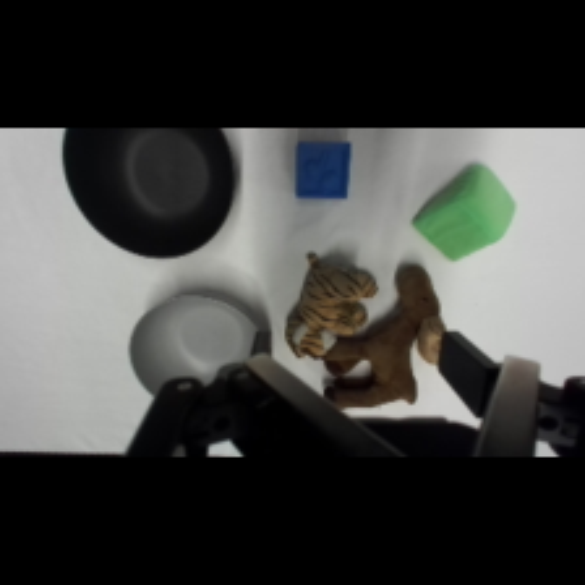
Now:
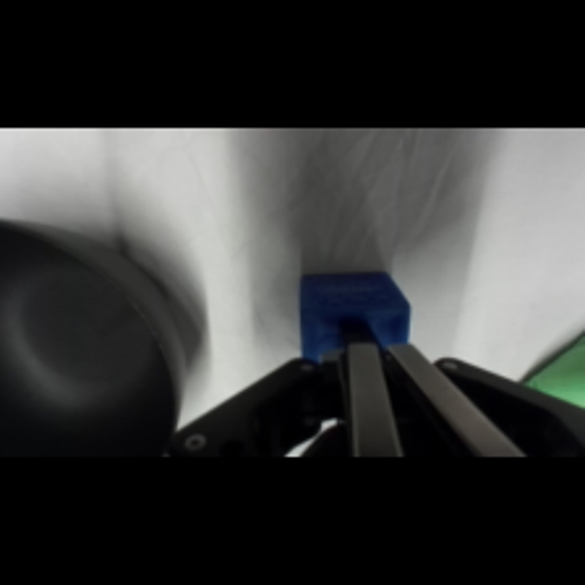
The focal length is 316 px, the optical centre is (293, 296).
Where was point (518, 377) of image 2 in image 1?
[408, 216]
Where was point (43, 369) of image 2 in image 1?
[140, 198]
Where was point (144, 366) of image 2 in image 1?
[201, 200]
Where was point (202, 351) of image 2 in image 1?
[235, 191]
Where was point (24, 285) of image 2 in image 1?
[138, 142]
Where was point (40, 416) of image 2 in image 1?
[139, 223]
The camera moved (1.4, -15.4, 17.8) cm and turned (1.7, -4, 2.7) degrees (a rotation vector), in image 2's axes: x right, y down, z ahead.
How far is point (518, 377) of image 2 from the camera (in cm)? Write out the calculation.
Same point in image 1: (408, 216)
Lens distortion: small
Without the rotation = (408, 216) rotated by (-1.7, 4, -2.7) degrees = (429, 218)
Parallax in y = 218 - 377 = -159 px
Pixels from centre = 218 - 296 = -78 px
Depth = (focal length * move down - pixels from centre * move ahead) / parallax = (316 * (-15.4) - (-78) * 17.8) / (-159) = (-4866.4 - (-1388.4)) / (-159) = -3478 / (-159) = 21.9 cm
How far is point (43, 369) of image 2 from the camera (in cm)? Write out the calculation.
Same point in image 1: (140, 198)
Lens distortion: small
Without the rotation = (140, 198) rotated by (-1.7, 4, -2.7) degrees = (163, 218)
Parallax in y = 218 - 369 = -151 px
Pixels from centre = 218 - 296 = -78 px
Depth = (focal length * move down - pixels from centre * move ahead) / parallax = (316 * (-15.4) - (-78) * 17.8) / (-151) = (-4866.4 - (-1388.4)) / (-151) = -3478 / (-151) = 23.0 cm
